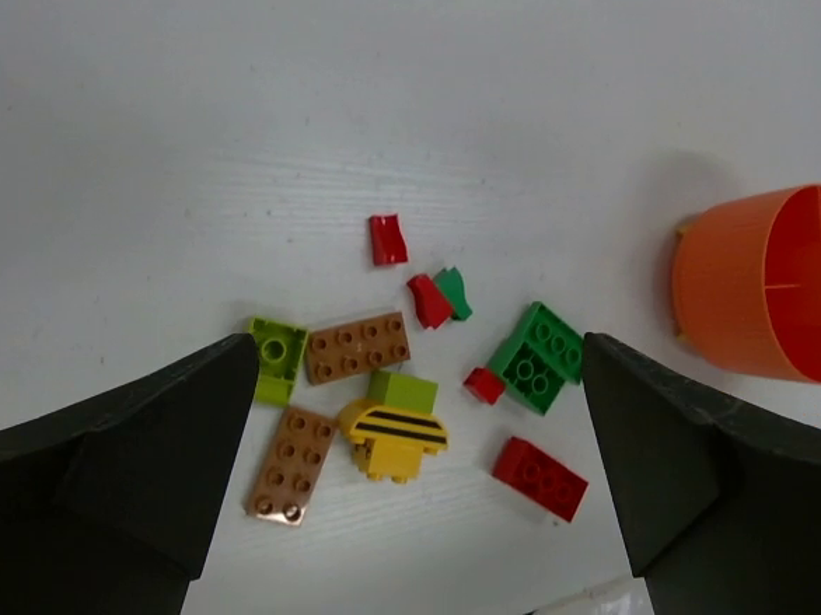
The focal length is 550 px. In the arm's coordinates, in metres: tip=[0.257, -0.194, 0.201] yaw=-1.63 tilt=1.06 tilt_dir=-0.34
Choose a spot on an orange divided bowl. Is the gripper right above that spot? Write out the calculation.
Orange divided bowl: at (776, 271)
Spot straight below the gripper: (287, 344)
Gap right in the picture: about 0.372 m
Gap up in the picture: about 0.056 m
Picture right, in the arm's axes = (cos(yaw), sin(yaw)) = (cos(-1.63), sin(-1.63)) = (-0.059, -0.998)
Picture up, in the arm's axes = (-sin(yaw), cos(yaw)) = (0.998, -0.059)
Move = gap right * picture right + gap up * picture up = 0.372 * (-0.059, -0.998) + 0.056 * (0.998, -0.059) = (0.034, -0.375) m
New position = tip + move = (0.257, -0.194) + (0.034, -0.375) = (0.291, -0.569) m
Length of the move = sqrt(0.034^2 + (-0.375)^2) = 0.377 m
Lined up (within 0.02 m)? 0.377 >= 0.02, so no
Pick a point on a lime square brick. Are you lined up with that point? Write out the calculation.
Lime square brick: at (397, 390)
Spot straight below the gripper: (287, 344)
Gap right in the picture: about 0.061 m
Gap up in the picture: about -0.026 m
Picture right, in the arm's axes = (cos(yaw), sin(yaw)) = (cos(-1.63), sin(-1.63)) = (-0.059, -0.998)
Picture up, in the arm's axes = (-sin(yaw), cos(yaw)) = (0.998, -0.059)
Move = gap right * picture right + gap up * picture up = 0.061 * (-0.059, -0.998) + (-0.026) * (0.998, -0.059) = (-0.030, -0.059) m
New position = tip + move = (0.257, -0.194) + (-0.030, -0.059) = (0.227, -0.253) m
Length of the move = sqrt((-0.030)^2 + (-0.059)^2) = 0.066 m
Lined up (within 0.02 m)? 0.066 >= 0.02, so no
